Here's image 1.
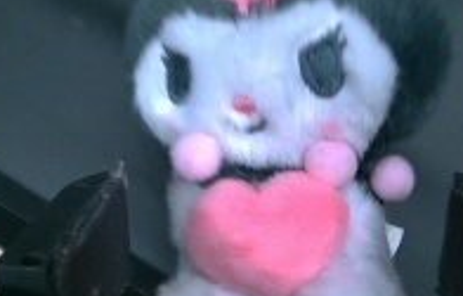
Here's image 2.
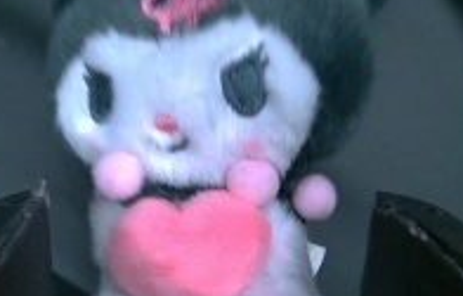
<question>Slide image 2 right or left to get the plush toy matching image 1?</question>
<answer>Right</answer>
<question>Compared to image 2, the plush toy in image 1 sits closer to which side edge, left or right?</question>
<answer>Right</answer>
